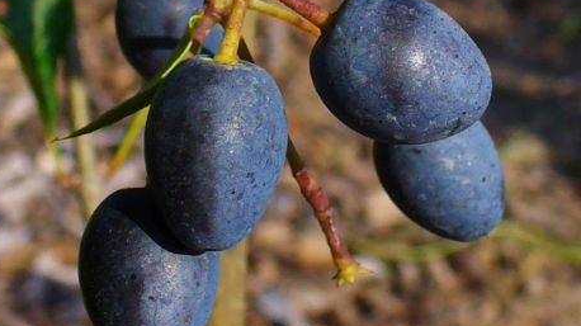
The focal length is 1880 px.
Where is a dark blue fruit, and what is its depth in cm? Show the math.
Pixel: (213, 150)
Edge pixels: (203, 249), (223, 64)
Apparent size = √((223 - 203)² + (249 - 64)²) = 186 px
Physical size ≈ 1.5 cm
Depth = focal length × physical size / apparent size = 1880 × 1.5 / 186 = 15.2 cm
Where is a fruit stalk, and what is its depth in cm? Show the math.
Pixel: (324, 218)
Edge pixels: (288, 140), (354, 280)
Apparent size = √((354 - 288)² + (280 - 140)²) = 155 px
Physical size ≈ 1.4 cm
Depth = focal length × physical size / apparent size = 1880 × 1.4 / 155 = 17.0 cm
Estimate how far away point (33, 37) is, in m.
0.23
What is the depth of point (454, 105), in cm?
15.7
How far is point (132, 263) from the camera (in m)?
0.16
